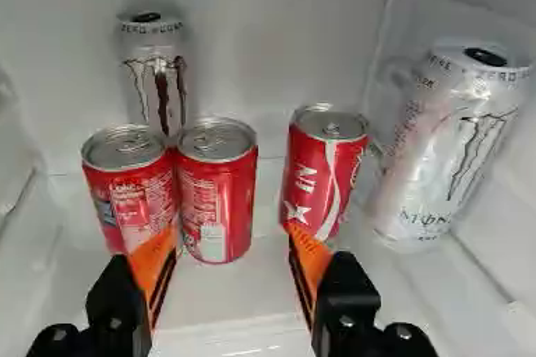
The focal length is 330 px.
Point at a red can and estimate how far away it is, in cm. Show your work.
Position in the image: (325, 135)
Edges: (286, 161), (353, 180)
Size in the image = √((353 - 286)² + (180 - 161)²) = 70 px
Physical size ≈ 5.1 cm
Depth = focal length × physical size / size in the image = 330 × 5.1 / 70 = 24.0 cm
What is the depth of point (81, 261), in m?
0.41
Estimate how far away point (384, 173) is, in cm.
25.3
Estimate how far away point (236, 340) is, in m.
0.39
